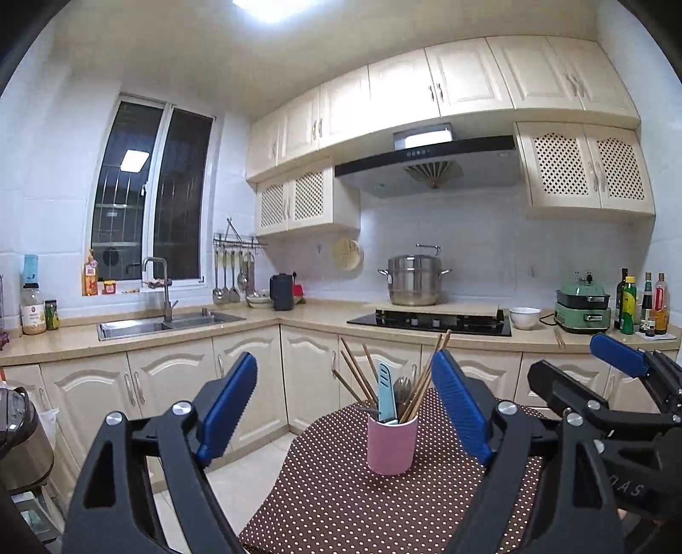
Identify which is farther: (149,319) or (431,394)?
(149,319)

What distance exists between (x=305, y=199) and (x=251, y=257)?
1.955ft

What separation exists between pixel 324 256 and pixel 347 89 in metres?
1.129

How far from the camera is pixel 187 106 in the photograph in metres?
1.273

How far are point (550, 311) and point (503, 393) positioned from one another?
1.972 feet

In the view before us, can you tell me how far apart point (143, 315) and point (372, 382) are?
48.92 inches

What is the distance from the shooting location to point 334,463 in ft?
1.198

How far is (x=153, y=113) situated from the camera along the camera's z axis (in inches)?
43.58

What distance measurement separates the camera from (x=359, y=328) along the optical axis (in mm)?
1090

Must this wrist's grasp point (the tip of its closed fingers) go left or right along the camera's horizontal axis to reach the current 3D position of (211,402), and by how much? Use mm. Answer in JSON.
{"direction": "left", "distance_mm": 48}

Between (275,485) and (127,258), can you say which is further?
(127,258)

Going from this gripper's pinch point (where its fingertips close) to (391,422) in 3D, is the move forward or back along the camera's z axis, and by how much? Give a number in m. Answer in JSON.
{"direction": "forward", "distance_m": 0.229}

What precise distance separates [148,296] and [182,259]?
1.152ft

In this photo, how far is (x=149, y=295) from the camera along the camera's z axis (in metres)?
1.177

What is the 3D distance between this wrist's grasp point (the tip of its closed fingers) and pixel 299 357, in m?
1.211

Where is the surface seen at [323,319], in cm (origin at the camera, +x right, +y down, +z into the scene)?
(-9.6, 16.7, 128.8)

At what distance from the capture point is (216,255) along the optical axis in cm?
156.1

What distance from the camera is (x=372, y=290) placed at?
1.638m

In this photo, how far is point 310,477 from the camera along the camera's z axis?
0.328 metres

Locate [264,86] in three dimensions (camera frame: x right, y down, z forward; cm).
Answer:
(-52.5, -132.8, 131.7)

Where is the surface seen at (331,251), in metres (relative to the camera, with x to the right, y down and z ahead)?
(-0.079, -0.237, 1.800)

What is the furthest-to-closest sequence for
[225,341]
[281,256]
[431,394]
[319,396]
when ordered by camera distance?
[281,256] → [319,396] → [225,341] → [431,394]

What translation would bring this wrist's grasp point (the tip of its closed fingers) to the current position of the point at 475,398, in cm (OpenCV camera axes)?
(4.4, 0.3, -5.7)

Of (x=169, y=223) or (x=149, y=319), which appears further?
(x=169, y=223)

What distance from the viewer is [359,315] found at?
1.331 m

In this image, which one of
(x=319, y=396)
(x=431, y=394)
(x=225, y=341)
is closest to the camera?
(x=431, y=394)

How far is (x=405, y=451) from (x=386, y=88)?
1478 mm
